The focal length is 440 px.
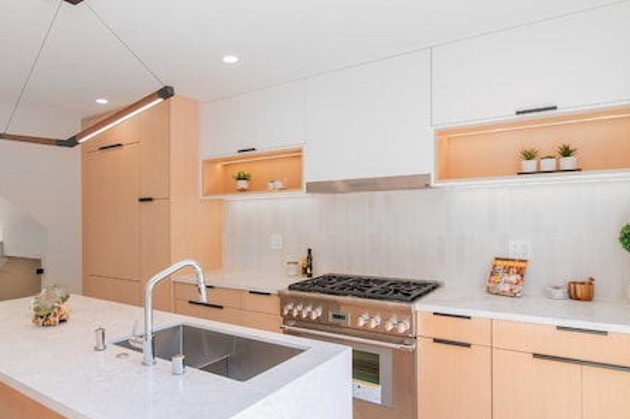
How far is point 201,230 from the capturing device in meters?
3.87

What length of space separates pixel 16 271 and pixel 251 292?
2806 mm

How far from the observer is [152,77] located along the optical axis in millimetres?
3189

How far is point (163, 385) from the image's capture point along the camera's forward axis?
4.18ft

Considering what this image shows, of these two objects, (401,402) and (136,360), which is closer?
(136,360)

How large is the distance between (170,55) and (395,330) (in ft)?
7.27

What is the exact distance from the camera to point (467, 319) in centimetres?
245

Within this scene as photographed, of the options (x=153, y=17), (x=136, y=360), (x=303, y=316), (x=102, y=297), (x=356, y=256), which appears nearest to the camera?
(x=136, y=360)

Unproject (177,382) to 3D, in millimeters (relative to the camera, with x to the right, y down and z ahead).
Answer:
(-425, 535, 1301)

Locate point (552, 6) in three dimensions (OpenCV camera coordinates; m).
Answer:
(1.18, -1.02, 2.41)

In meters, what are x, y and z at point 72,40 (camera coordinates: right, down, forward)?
(-1.44, -1.00, 2.50)

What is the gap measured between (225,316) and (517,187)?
2.17 m

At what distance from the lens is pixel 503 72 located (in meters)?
2.64

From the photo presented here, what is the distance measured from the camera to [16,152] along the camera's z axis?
12.7ft

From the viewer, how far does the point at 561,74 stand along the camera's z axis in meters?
2.50

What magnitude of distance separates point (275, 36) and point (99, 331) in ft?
6.20

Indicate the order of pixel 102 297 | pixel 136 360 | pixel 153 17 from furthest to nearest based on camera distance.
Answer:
pixel 102 297
pixel 153 17
pixel 136 360

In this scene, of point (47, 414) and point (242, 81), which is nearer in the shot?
point (47, 414)

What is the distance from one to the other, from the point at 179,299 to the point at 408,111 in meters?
2.30

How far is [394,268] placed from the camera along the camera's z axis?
3.25m

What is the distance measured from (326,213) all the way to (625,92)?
1.94 metres

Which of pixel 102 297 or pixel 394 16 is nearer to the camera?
pixel 394 16

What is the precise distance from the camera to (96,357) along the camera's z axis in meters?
1.50
